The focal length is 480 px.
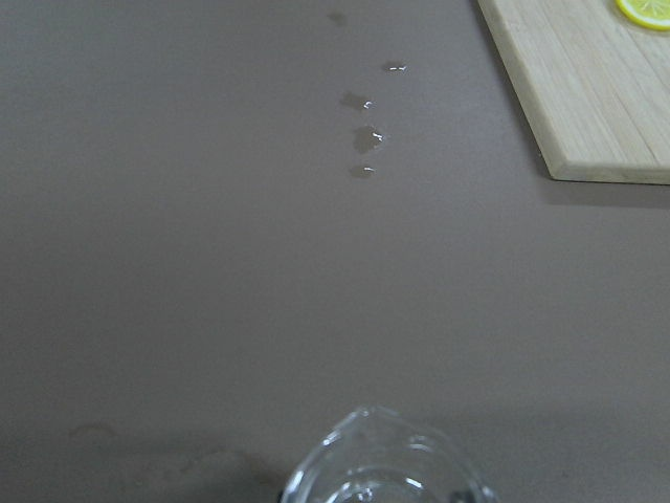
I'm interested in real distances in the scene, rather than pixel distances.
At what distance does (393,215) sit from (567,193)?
0.117 meters

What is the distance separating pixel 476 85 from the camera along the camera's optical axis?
351 mm

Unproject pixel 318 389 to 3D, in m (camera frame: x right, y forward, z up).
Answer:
(-0.008, 0.212, -0.061)

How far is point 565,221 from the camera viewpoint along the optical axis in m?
0.287

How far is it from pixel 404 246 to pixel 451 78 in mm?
160

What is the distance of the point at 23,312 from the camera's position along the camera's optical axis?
0.214 m

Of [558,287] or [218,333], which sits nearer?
[218,333]

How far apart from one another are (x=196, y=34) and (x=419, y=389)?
28.4 cm

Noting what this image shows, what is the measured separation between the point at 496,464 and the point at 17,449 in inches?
7.52

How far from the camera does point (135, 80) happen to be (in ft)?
1.012

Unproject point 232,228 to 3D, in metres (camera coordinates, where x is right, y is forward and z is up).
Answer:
(-0.054, 0.254, 0.011)

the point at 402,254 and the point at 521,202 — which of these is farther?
the point at 521,202

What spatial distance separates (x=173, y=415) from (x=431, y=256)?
0.486ft

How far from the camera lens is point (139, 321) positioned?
0.219 metres

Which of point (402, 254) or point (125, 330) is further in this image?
point (402, 254)

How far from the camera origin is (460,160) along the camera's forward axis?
30.5 cm

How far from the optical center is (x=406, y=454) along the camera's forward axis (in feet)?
0.619

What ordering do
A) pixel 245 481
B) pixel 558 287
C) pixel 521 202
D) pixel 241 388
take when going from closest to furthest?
pixel 245 481
pixel 241 388
pixel 558 287
pixel 521 202

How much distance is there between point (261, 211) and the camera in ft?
0.862

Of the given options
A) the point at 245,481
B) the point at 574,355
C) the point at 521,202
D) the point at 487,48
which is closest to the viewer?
the point at 245,481

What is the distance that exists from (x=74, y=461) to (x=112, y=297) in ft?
0.233

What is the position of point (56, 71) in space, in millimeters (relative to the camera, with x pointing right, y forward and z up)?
(-176, 303, 112)

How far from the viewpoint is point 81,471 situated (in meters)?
0.183
